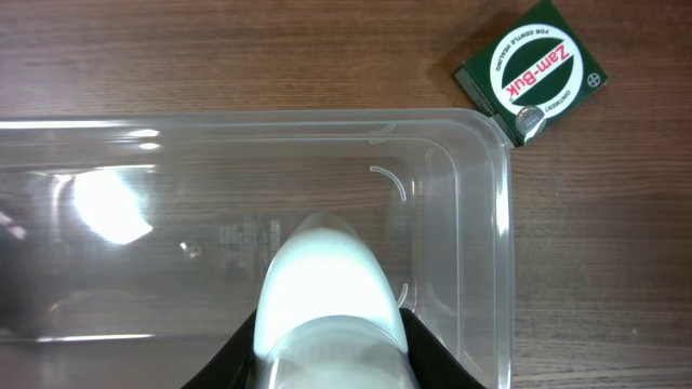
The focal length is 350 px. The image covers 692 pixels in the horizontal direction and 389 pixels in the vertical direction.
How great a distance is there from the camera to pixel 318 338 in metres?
0.069

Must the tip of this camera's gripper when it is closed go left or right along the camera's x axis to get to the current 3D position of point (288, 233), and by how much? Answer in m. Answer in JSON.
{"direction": "left", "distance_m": 0.035}

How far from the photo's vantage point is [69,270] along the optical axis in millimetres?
223

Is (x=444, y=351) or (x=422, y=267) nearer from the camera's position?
(x=444, y=351)

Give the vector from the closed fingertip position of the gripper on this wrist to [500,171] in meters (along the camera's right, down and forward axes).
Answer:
(0.060, -0.043, 0.037)

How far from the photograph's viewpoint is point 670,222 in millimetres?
237

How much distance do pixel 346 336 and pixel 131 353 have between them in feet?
0.724

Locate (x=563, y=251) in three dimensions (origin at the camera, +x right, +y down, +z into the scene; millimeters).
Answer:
(149, 39, 235)

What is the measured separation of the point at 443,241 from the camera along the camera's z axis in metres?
0.231

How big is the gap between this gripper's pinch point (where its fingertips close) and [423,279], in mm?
148

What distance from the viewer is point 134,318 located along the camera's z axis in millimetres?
225

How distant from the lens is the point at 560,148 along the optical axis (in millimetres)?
233

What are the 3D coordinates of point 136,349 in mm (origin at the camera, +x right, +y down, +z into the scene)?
(-133, 101, 225)

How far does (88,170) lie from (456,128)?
0.225 metres

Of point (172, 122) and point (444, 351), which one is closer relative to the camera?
point (444, 351)

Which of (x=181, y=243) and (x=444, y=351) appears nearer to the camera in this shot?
(x=444, y=351)

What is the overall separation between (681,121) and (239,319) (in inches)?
12.78

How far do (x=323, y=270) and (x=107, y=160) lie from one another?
0.677 ft

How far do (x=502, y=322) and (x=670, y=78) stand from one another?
226mm

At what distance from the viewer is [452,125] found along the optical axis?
0.131m

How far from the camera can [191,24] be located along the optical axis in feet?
0.732

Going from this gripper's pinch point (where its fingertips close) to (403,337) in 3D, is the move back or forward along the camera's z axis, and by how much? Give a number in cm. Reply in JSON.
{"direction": "back", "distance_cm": 2.0}

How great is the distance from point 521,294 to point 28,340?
0.323 m

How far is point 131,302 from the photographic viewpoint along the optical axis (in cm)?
22.4

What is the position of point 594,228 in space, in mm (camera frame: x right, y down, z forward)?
(170, 24, 235)
